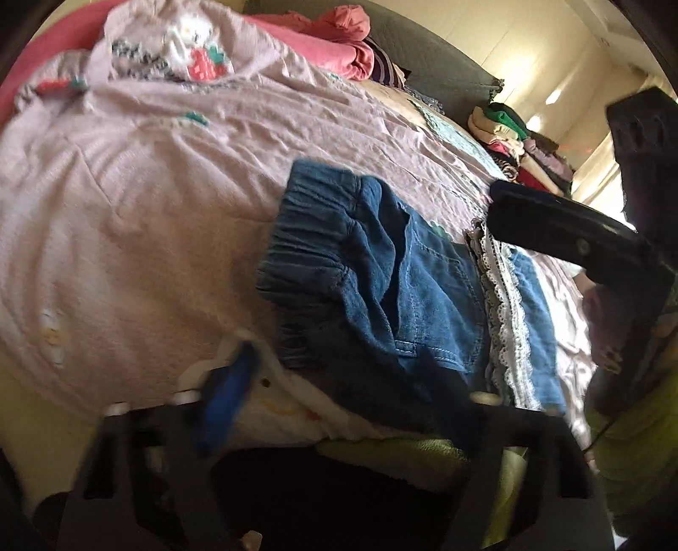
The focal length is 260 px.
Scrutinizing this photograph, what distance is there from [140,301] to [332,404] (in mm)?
114

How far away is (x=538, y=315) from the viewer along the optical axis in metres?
0.236

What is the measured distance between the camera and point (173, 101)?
200mm

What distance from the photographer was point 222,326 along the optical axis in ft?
0.386

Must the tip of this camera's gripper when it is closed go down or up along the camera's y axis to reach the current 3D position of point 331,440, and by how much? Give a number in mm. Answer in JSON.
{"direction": "down", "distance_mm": 58}

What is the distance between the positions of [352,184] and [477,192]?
0.443 metres

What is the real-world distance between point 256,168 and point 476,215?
1.106ft

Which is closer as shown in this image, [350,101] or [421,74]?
[350,101]

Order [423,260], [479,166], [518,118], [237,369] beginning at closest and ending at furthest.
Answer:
[237,369] < [423,260] < [479,166] < [518,118]

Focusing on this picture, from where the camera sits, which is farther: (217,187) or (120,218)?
(217,187)

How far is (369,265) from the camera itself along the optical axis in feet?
0.392

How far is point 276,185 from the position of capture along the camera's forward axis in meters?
0.179

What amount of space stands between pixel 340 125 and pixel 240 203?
247 mm

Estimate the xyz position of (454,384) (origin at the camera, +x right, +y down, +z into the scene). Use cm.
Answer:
(4.1, 3.7, 7.8)

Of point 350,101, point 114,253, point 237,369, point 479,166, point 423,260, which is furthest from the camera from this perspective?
point 479,166

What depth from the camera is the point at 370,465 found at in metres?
0.121

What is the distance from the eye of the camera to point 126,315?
0.100m

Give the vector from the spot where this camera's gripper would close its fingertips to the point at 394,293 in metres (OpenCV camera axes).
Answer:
(0.030, -0.027, 0.002)

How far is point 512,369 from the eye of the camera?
0.558ft

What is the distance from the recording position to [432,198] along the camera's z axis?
12.43 inches

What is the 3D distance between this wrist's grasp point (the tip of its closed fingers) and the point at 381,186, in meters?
0.101

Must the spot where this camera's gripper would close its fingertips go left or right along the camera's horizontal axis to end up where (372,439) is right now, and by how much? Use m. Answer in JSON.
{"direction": "right", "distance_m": 0.020}

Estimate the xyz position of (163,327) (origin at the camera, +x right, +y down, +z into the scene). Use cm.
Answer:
(-8.6, 2.4, 10.6)

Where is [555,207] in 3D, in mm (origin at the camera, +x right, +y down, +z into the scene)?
(76, -25, 64)

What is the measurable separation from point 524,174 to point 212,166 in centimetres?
205.2

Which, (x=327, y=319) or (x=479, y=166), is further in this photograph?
(x=479, y=166)

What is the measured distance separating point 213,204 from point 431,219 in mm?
227
